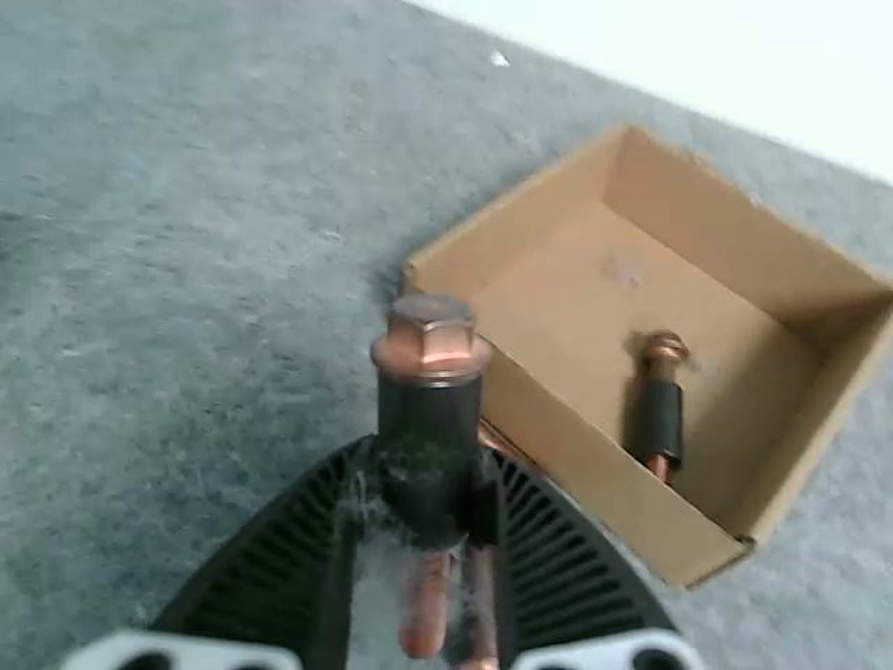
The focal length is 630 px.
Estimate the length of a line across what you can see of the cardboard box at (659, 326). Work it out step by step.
Real size ≈ 15.2 cm
Edges: (511, 192), (814, 466)
Size in the image = √((814 - 511)² + (466 - 192)²) = 409 px
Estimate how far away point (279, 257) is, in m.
0.29
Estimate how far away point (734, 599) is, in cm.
22.8
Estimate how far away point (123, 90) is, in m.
0.35
